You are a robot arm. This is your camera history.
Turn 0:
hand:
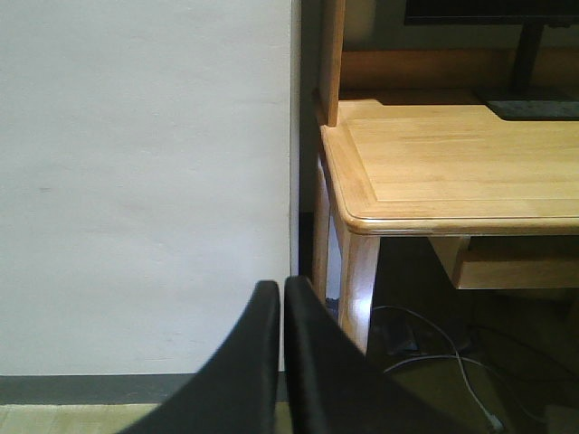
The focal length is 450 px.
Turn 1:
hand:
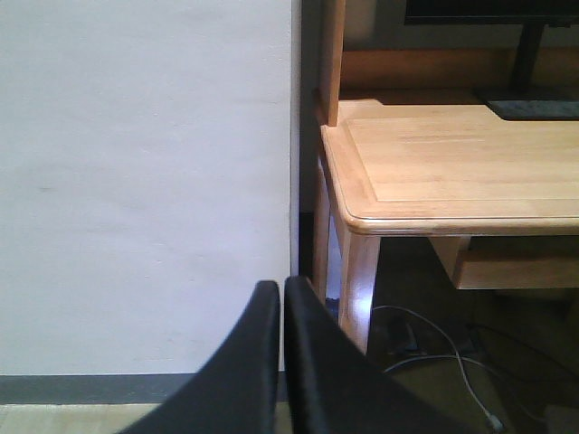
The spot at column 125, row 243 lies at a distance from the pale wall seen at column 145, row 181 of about 5.9 inches.
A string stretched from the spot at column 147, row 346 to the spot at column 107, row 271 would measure 8.8 inches.
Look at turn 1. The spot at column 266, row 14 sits 26.3 inches from the camera.
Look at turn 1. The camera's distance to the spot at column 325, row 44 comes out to 28.8 inches.
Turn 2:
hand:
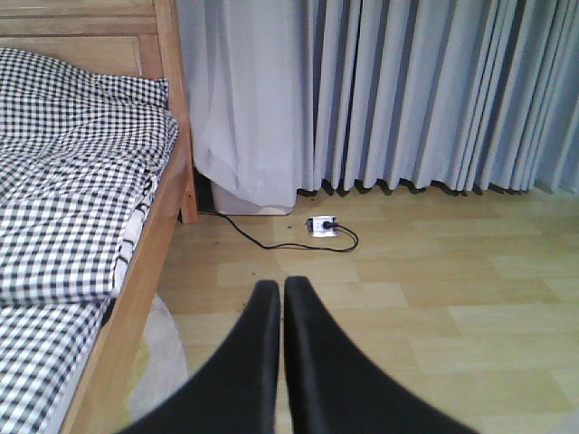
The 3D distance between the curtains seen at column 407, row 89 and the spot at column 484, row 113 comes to 13.4 inches.
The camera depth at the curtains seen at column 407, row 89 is 71.2 inches.
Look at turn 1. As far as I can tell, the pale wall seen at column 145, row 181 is 31.9 inches from the camera.
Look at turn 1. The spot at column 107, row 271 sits 36.0 inches from the camera.
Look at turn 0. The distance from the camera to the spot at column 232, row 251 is 35.0 inches.
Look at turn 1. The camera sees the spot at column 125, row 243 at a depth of 34.6 inches.
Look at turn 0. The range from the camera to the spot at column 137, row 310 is 38.0 inches.
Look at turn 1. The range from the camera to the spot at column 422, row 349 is 50.2 inches.
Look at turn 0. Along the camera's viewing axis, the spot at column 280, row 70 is 27.9 inches out.
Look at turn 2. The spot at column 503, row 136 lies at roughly 76.4 inches from the camera.
